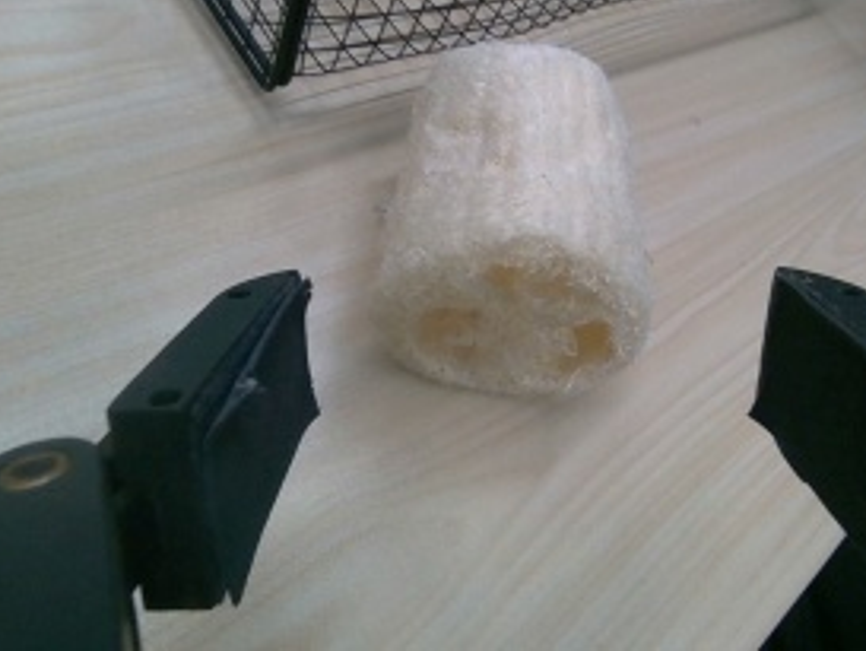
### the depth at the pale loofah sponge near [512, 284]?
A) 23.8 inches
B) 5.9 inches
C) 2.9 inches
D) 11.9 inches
B

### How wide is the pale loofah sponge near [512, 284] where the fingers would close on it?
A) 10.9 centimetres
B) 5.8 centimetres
B

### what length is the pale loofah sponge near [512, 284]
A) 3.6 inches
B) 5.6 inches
A

